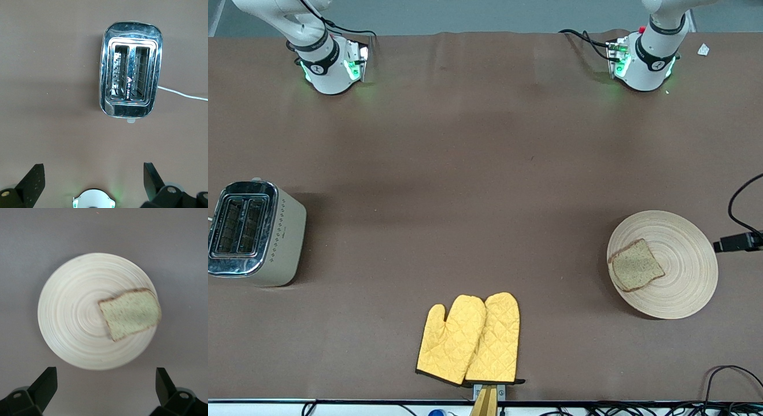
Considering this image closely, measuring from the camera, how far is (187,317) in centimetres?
49.2

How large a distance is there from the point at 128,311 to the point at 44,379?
31.9 cm

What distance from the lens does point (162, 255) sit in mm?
438

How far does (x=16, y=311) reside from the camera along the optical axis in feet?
1.440

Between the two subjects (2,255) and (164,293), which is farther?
(164,293)

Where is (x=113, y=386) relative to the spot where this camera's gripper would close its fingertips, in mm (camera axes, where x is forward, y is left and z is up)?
(362, -27, -171)

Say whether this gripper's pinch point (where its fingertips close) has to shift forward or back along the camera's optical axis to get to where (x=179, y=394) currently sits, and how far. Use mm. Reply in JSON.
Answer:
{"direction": "back", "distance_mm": 61}

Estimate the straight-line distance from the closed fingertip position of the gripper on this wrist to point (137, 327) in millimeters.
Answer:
282

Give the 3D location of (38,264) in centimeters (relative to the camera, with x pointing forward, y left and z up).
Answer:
(41.7, 15.6, 11.3)

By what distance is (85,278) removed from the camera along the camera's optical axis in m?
0.414

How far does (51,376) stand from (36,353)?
36.5cm

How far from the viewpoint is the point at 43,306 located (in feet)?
1.328

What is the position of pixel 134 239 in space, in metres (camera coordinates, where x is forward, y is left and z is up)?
(0.422, -0.078, 0.185)

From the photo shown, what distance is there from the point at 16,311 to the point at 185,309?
0.466 m

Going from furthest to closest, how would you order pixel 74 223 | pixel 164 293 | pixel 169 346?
pixel 169 346, pixel 164 293, pixel 74 223

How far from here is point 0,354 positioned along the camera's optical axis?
0.462 m

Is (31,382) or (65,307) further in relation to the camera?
(31,382)

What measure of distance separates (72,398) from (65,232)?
0.468 meters

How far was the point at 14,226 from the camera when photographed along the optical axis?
390 millimetres

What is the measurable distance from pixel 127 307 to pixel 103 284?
8.4cm

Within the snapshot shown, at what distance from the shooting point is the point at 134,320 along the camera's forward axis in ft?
1.406

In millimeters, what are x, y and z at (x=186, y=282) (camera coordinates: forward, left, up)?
(464, -237, 86)

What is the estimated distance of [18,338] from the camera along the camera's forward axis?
1.499 feet

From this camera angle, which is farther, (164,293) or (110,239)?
(164,293)

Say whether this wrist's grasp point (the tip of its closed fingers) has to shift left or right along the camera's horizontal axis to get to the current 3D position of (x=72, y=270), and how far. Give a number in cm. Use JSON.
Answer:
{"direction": "left", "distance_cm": 7.3}

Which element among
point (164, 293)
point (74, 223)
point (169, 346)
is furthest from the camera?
point (169, 346)

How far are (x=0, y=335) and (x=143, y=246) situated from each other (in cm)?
43.2
